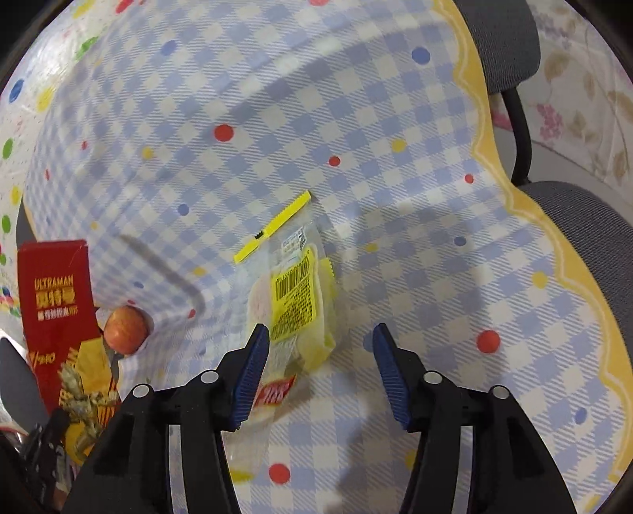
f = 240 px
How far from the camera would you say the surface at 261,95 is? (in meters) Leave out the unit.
0.136
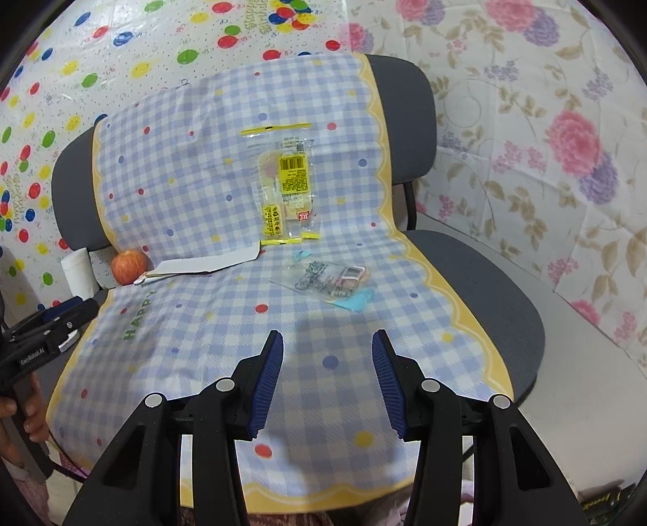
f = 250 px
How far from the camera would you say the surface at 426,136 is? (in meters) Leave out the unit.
0.383
